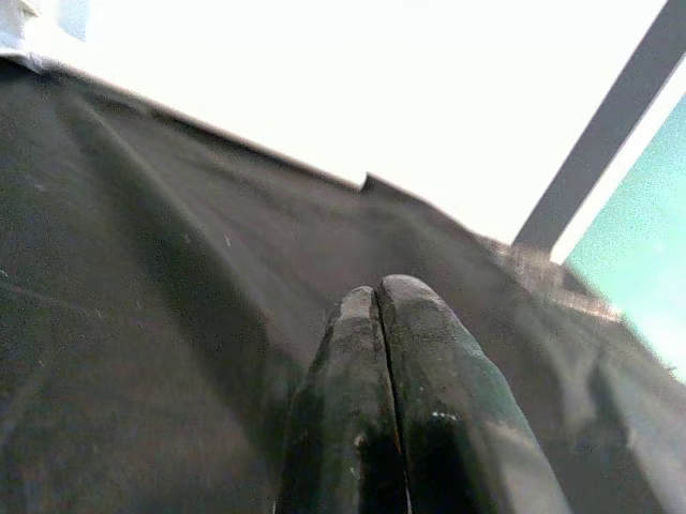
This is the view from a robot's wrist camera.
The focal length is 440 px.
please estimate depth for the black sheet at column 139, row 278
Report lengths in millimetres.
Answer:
approx. 213 millimetres
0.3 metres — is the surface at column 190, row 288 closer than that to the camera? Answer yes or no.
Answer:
yes
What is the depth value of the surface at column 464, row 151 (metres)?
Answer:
approx. 0.640 metres
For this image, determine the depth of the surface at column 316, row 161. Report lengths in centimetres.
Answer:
approx. 54.7 centimetres
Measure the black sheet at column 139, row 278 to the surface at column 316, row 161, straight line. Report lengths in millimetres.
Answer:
approx. 364 millimetres
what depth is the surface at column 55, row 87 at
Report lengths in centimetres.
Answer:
approx. 38.5 centimetres
